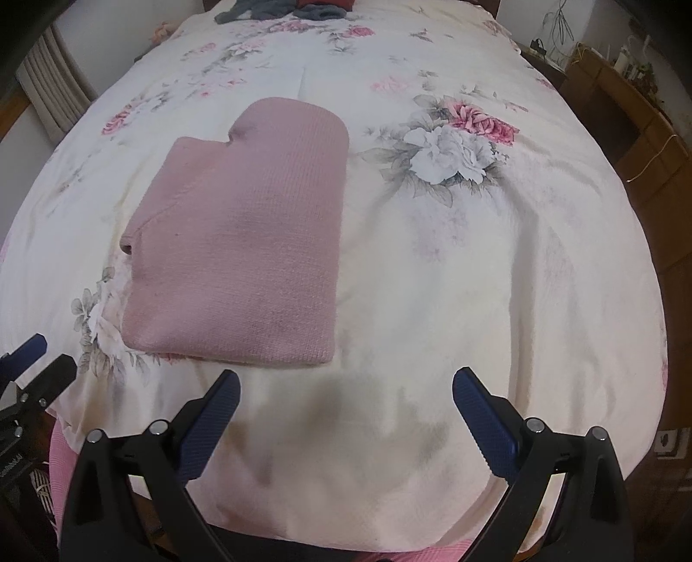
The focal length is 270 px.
> What's the distance from my viewpoint to the spot at pixel 520,310? Round it.
0.22 m.
> Is the white floral bedspread at 475,268 more remote from the camera than the spot at pixel 320,75?
No.
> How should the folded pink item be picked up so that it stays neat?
Support it from underneath and lift it gently so the folds don't come undone.
> distance camera the spot at pixel 515,392
Round it.
0.20 m.
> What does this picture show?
A folded pink knitted garment lies on a bed with a white floral cover, with dark gripper jaws in the foreground.
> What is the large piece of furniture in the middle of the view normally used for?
Sleeping or resting
